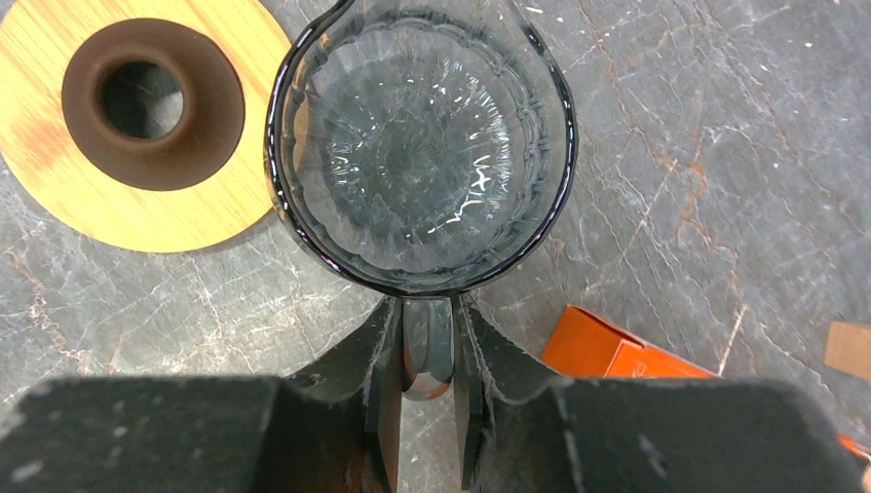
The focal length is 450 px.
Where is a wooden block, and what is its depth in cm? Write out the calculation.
Pixel: (847, 348)
Edge pixels: (847, 372), (853, 324)
Size in pixels = sqrt((853 - 847)^2 + (372 - 324)^2) = 48 px
Physical size: about 2.6 cm
Depth = focal length * physical size / size in pixels = 450 * 2.6 / 48 = 24.4 cm
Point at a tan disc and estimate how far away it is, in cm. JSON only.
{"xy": [183, 216], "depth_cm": 18.5}
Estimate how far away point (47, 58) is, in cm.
17.2
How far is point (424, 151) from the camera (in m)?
0.114
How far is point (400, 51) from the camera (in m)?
0.108
